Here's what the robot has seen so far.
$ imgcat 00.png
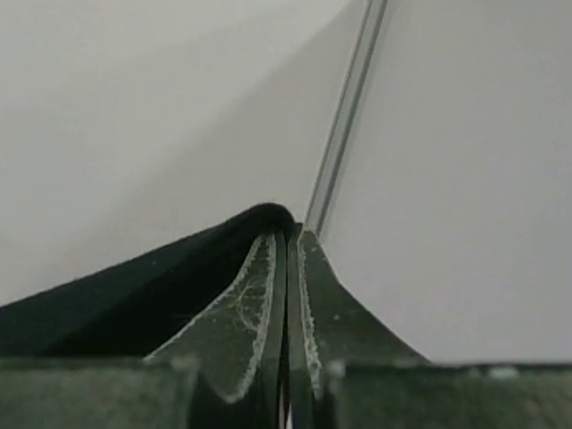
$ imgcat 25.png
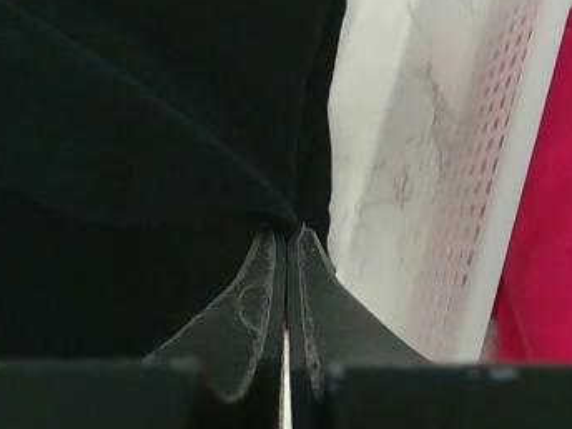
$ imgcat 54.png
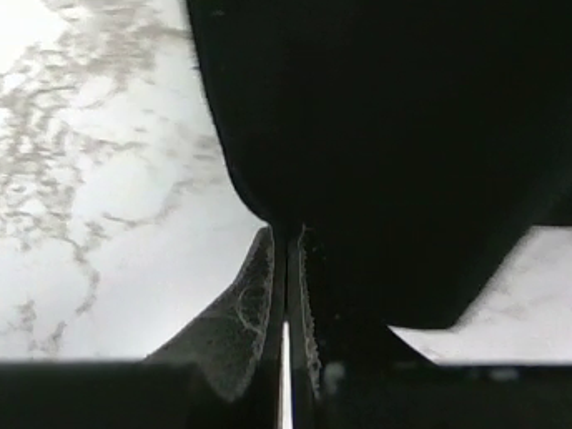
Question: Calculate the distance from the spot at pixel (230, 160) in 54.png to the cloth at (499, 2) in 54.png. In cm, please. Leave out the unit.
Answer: 7.3

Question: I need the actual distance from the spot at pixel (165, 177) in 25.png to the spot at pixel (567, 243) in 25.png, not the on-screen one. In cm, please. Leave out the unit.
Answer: 19.1

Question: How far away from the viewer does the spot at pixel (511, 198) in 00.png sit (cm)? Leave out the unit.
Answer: 60.6

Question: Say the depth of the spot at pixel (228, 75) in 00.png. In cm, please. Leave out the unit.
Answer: 87.6

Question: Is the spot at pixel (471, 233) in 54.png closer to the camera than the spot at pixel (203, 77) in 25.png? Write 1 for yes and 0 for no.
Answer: 1

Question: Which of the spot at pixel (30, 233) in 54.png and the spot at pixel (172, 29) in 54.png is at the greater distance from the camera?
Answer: spot at pixel (30, 233) in 54.png

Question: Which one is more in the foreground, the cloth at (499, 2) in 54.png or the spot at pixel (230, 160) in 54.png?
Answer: cloth at (499, 2) in 54.png

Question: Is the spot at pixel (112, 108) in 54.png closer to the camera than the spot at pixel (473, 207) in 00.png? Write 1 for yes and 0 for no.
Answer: 1

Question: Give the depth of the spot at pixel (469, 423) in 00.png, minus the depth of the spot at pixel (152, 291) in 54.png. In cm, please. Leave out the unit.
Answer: -15.5

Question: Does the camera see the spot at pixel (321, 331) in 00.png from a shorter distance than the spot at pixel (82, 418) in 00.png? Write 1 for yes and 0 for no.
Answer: 0

